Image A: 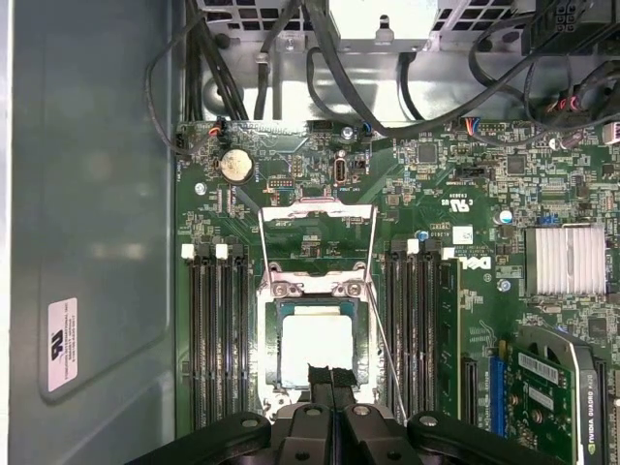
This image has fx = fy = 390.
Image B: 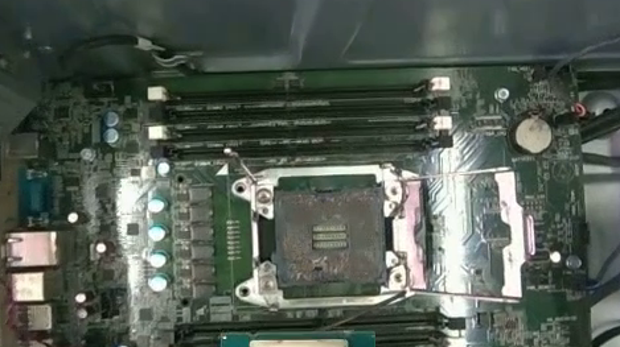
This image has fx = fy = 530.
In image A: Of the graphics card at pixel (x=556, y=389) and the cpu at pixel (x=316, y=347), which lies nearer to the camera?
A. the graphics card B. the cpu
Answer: A.
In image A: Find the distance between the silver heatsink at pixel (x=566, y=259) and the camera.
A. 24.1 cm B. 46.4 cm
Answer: A.
